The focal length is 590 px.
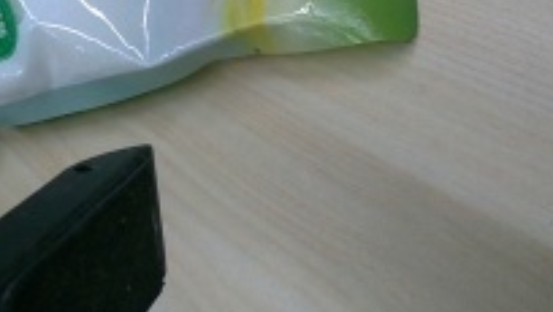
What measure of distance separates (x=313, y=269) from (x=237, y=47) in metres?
0.076

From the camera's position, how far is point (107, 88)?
8.53 inches

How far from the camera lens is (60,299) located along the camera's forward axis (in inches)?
2.82

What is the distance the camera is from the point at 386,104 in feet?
0.565

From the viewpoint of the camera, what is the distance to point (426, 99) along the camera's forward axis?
16.6 cm

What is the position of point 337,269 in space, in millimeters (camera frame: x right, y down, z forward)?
(18, 32, 166)

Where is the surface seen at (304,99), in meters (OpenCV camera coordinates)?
(0.010, -0.018, 0.188)

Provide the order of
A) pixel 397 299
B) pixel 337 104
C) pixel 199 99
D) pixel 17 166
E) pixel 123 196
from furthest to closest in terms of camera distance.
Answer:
1. pixel 17 166
2. pixel 199 99
3. pixel 337 104
4. pixel 397 299
5. pixel 123 196

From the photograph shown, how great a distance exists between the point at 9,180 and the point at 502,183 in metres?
0.190

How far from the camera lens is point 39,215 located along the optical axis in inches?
2.99

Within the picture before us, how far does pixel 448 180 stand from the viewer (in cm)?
15.6

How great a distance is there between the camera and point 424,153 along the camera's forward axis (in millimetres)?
161

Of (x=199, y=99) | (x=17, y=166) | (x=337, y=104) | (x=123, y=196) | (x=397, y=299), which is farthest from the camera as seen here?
(x=17, y=166)

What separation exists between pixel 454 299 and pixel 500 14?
0.267 ft

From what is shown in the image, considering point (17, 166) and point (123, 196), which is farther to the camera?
point (17, 166)

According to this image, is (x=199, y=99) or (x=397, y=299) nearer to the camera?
(x=397, y=299)

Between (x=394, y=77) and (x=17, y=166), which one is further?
(x=17, y=166)

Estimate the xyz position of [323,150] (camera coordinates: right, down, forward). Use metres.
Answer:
(0.015, -0.002, 0.179)

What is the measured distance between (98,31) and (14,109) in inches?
1.94

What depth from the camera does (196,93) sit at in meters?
0.212

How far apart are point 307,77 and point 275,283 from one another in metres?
0.065

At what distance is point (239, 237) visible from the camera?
0.610 feet

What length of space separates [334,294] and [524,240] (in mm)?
54
